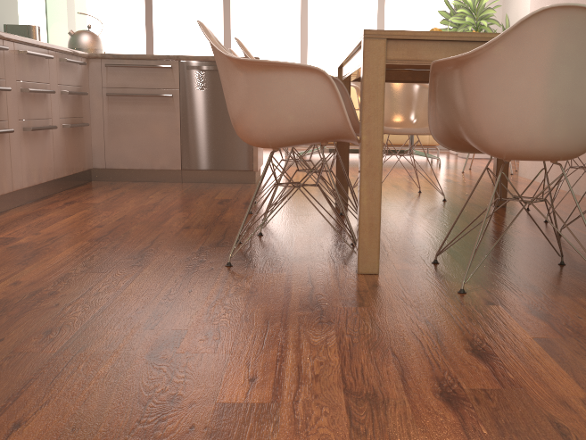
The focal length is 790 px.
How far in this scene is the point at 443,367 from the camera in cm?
172

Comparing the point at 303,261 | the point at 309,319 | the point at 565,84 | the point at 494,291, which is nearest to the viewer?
the point at 309,319

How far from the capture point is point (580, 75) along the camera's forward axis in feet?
7.57

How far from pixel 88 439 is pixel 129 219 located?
8.81 ft

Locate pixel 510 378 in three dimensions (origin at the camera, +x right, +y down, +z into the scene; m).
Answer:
(0.47, 0.34, 1.65)

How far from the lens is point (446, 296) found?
239 centimetres

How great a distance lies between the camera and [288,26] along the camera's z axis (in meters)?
10.7

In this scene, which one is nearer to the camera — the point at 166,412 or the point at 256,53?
the point at 166,412

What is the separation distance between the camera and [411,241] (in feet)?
11.1

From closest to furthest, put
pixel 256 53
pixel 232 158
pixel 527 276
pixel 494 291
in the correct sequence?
pixel 494 291 < pixel 527 276 < pixel 232 158 < pixel 256 53

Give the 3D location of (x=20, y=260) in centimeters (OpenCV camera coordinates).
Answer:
(-98, 15, 290)

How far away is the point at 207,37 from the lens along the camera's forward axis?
2798 mm

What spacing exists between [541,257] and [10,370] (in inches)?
82.4

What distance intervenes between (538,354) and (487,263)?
1.12 m

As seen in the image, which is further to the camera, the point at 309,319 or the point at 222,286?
the point at 222,286

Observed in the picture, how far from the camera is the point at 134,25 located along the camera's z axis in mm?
10719

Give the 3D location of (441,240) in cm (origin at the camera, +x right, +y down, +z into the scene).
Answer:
(65, 9, 343)

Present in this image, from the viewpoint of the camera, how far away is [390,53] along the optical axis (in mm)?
2615

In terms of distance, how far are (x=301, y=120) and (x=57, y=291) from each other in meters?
0.99

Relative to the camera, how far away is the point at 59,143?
506 cm

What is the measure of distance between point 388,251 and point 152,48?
8269 millimetres

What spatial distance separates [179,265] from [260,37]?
830 centimetres

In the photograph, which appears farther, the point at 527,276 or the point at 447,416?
the point at 527,276
